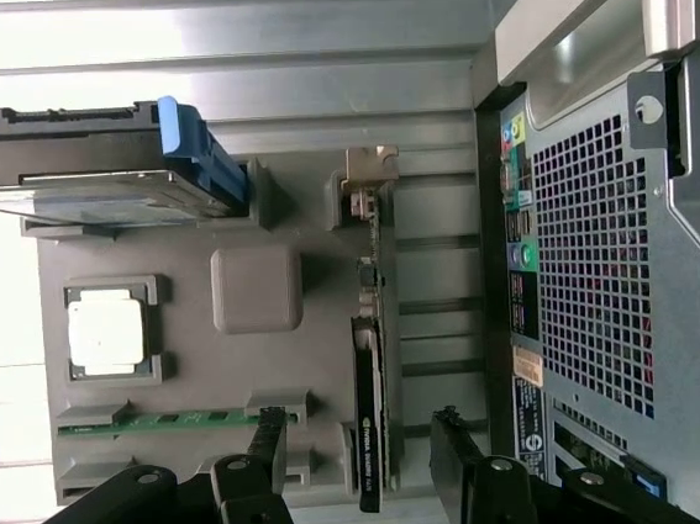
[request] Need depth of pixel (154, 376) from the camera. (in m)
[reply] 0.282 m
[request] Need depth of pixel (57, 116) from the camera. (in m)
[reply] 0.145 m
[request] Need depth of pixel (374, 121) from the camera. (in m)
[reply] 0.307 m
